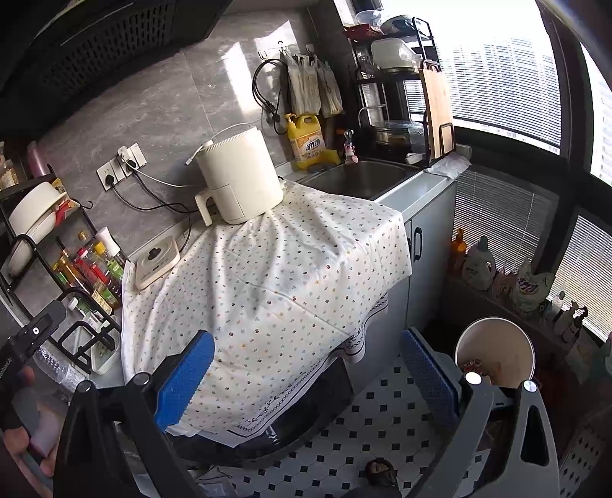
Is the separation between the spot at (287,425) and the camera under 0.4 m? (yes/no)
no
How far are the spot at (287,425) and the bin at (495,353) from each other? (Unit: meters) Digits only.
0.722
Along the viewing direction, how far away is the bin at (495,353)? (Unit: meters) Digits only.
0.491
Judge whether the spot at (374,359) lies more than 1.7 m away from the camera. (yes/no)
no
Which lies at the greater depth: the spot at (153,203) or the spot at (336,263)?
spot at (153,203)
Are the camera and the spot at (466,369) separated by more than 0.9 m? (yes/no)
no
